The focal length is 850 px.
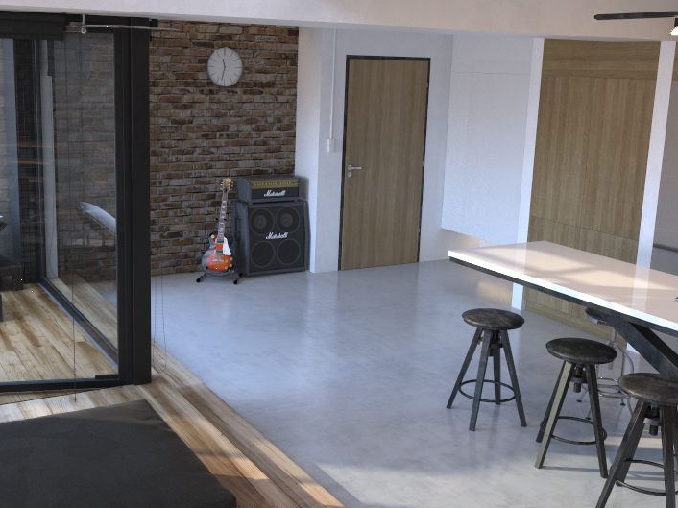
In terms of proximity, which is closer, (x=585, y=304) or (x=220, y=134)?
(x=585, y=304)

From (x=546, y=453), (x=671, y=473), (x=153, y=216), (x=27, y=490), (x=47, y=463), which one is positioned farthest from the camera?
(x=153, y=216)

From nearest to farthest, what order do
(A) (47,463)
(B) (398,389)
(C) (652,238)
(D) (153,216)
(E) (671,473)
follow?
(A) (47,463) < (E) (671,473) < (B) (398,389) < (C) (652,238) < (D) (153,216)

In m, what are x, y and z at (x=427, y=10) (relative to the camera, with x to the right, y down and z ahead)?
(0.49, -1.36, 4.75)

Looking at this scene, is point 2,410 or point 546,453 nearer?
point 2,410

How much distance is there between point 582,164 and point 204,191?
349cm

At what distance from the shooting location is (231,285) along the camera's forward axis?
7854 millimetres

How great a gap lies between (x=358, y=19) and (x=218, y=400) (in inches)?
90.1

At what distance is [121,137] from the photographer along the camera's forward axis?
4.55 metres

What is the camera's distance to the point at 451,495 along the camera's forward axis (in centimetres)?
420

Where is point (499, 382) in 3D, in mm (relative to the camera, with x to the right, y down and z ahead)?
(973, 780, 5249)

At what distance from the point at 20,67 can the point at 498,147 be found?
5094 millimetres

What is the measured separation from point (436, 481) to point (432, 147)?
16.8 feet

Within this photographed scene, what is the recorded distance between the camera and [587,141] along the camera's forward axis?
6.68 meters

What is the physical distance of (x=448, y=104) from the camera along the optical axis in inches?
350

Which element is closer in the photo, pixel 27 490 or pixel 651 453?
pixel 27 490

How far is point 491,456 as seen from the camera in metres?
4.64

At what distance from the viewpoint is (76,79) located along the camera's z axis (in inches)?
175

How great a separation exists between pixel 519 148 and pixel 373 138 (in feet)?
4.64

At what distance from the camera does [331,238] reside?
8.48 metres

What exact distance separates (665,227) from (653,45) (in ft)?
4.20

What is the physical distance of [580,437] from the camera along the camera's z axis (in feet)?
16.2

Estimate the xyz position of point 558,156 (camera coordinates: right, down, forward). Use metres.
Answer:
(1.76, -0.79, 6.94)
